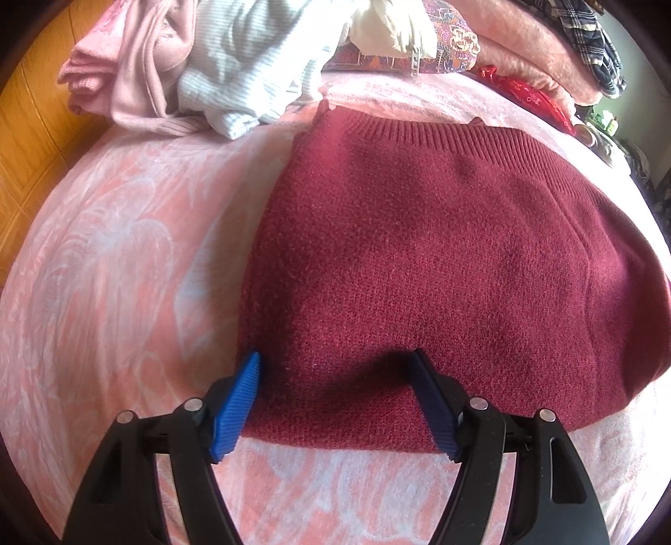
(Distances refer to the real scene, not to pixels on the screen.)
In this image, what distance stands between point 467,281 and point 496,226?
0.147 ft

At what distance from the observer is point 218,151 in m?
0.23

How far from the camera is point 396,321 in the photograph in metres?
0.11

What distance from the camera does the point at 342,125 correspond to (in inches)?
6.91

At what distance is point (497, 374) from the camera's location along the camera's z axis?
4.02 inches

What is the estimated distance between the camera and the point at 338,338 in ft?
0.36

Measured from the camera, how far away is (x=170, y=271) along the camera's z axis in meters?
0.16

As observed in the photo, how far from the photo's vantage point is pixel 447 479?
0.328 feet

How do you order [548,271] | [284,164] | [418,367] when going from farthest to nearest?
1. [284,164]
2. [548,271]
3. [418,367]

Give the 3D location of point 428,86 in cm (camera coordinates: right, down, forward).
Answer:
(17.0, -35.7, 33.7)

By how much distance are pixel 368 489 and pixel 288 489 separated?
41mm

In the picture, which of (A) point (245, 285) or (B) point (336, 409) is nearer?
(B) point (336, 409)

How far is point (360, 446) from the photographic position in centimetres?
10.1

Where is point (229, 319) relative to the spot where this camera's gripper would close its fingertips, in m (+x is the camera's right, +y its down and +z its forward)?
(-0.062, -0.014, 0.013)

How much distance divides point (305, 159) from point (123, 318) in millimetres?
171

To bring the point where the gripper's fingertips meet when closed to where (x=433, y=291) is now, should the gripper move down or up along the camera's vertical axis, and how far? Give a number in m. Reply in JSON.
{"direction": "up", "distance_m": 0.031}

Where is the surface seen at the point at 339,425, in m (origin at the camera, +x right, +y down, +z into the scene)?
(0.002, 0.062, 0.102)

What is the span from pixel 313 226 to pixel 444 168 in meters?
0.10

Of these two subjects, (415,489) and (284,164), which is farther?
(284,164)

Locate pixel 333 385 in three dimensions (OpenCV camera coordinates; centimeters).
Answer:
(0.0, 4.4, 10.6)

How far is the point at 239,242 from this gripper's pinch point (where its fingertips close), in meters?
0.10

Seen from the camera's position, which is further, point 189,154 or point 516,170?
point 189,154

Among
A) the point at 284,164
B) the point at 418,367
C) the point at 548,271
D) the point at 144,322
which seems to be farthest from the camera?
the point at 284,164

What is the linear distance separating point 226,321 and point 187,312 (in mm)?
30

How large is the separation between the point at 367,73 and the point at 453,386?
1.625 ft

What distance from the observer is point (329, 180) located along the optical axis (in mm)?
142

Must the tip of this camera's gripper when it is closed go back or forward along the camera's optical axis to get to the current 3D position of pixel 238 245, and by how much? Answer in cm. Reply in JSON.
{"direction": "forward", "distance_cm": 4.0}
